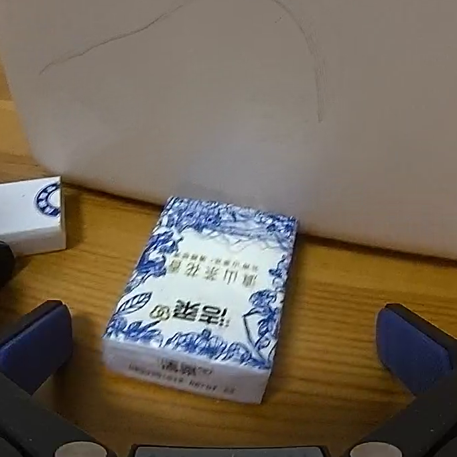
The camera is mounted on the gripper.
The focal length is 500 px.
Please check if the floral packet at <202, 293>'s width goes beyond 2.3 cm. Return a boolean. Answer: true
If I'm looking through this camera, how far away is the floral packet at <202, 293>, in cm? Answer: approx. 13.9 cm
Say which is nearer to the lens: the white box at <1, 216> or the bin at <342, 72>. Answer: the bin
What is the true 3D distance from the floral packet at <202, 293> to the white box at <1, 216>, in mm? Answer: approx. 87 mm
